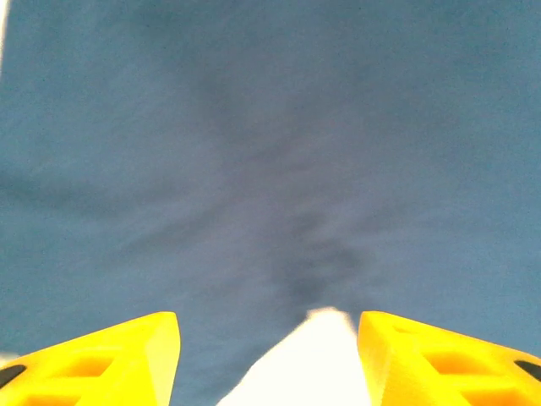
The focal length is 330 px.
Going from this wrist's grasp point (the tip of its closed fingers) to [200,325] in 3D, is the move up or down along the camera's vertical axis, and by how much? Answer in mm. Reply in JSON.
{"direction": "down", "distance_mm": 35}

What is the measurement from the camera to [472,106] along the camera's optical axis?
168mm

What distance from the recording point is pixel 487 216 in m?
0.186

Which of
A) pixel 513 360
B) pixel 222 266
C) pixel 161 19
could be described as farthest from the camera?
pixel 222 266

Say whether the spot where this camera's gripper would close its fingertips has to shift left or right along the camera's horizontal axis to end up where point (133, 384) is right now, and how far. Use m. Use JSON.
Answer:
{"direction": "left", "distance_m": 0.027}

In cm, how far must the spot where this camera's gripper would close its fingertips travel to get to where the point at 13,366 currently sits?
5.8

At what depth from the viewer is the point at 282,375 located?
0.206m

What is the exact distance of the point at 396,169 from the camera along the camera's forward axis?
17.5cm

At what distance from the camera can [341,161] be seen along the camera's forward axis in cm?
17.2

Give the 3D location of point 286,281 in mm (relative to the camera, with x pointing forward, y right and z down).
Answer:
(188, 12, 44)

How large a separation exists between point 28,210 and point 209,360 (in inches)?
5.13

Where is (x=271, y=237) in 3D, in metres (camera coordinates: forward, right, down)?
(0.181, 0.003, 0.018)

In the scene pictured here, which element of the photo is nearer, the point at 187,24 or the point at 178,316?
the point at 187,24

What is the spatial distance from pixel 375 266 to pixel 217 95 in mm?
127

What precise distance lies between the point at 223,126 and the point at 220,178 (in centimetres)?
2.6

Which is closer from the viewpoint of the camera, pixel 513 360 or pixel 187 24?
pixel 513 360

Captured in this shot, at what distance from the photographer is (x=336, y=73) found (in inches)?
6.28

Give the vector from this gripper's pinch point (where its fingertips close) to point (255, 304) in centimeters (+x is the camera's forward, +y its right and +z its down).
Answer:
(9.8, -0.7, 2.2)

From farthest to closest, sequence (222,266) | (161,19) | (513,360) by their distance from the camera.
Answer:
(222,266)
(161,19)
(513,360)

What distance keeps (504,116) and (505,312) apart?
121 millimetres

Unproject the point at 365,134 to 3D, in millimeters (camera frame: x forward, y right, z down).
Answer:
(169, 51, -35)

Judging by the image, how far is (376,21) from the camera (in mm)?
154

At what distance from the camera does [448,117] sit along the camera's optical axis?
16.9 centimetres

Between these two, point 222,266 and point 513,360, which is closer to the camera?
point 513,360

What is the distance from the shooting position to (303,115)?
6.46 inches

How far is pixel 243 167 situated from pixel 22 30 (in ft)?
0.378

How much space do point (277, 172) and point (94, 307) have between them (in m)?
0.127
